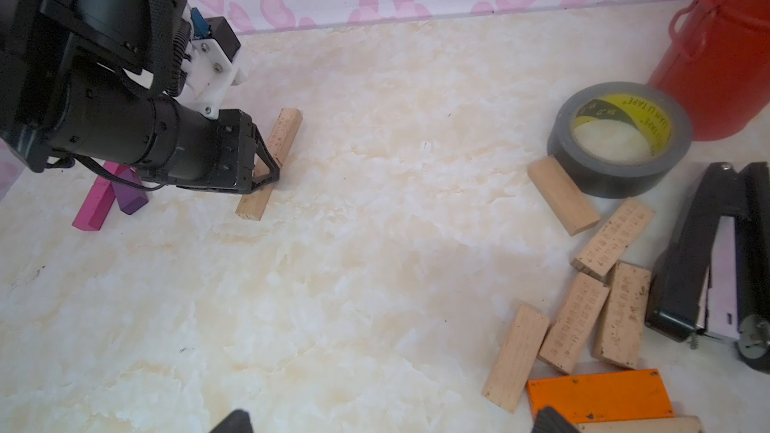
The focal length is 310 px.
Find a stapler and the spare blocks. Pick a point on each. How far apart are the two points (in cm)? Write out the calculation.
Stapler: pixel (725, 263), depth ≈ 22.6 cm
Spare blocks: pixel (572, 319), depth ≈ 24.2 cm
Offset across the image ≈ 11.3 cm
Depth offset = 24.2 − 22.6 = 1.6 cm
Total distance = √(offset across the image² + depth offset²) = √(11.3² + 1.6²) = 11.4 cm
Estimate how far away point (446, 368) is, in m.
0.26
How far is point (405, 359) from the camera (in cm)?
26.6
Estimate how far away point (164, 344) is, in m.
0.32
